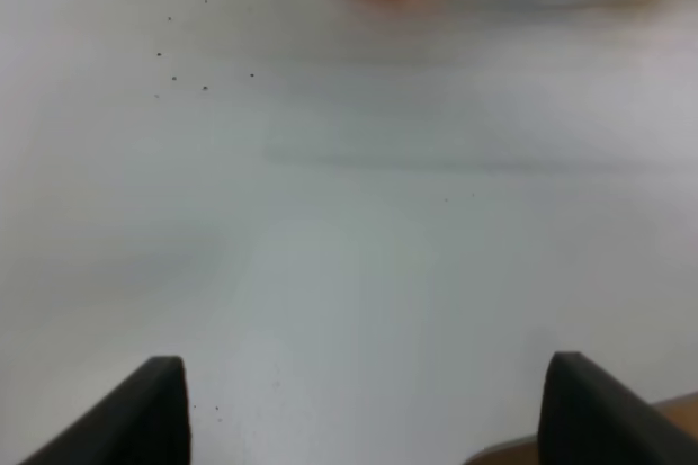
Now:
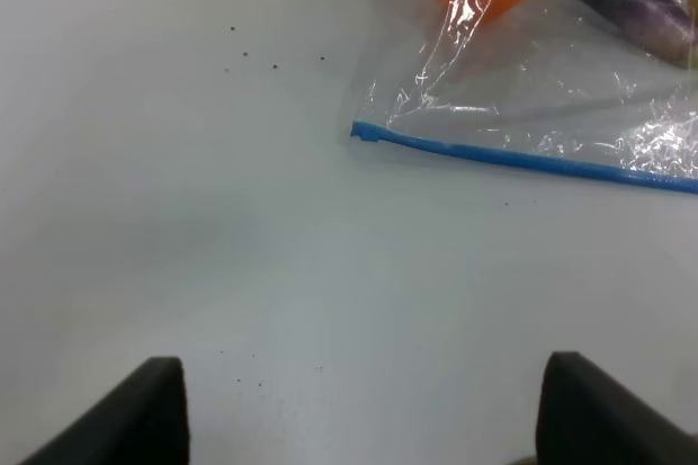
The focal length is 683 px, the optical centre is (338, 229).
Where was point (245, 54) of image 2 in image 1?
[175, 78]
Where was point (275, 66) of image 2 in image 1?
[205, 88]
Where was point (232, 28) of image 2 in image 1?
[159, 54]
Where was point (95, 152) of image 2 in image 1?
[29, 193]
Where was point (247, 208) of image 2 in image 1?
[191, 235]
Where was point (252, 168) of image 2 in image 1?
[193, 193]
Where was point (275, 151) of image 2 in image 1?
[215, 173]
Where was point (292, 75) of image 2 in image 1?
[225, 95]
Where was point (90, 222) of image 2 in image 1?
[30, 265]
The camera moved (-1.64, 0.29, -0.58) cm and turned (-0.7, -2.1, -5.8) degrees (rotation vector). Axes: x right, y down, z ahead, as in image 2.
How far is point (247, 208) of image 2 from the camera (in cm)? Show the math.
In image 1: (191, 235)
Lens distortion: small
Without the rotation = (191, 235) rotated by (0.7, 2.1, 5.8) degrees = (218, 213)
Parallax in x = 218 - 247 = -29 px
Pixels from centre = 218 - 338 = -120 px
Depth = (focal length · move right - pixels from centre · move ahead) / parallax = (683 · (-1.64) - (-120) · (-0.58)) / (-29) = (-1120.12 - 69.6) / (-29) = -1189.72 / (-29) = 41.0 cm
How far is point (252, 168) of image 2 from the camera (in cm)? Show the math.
In image 1: (193, 193)
Lens distortion: small
Without the rotation = (193, 193) rotated by (0.7, 2.1, 5.8) degrees = (224, 172)
Parallax in x = 224 - 252 = -28 px
Pixels from centre = 224 - 338 = -114 px
Depth = (focal length · move right - pixels from centre · move ahead) / parallax = (683 · (-1.64) - (-114) · (-0.58)) / (-28) = (-1120.12 - 66.12) / (-28) = -1186.24 / (-28) = 42.4 cm
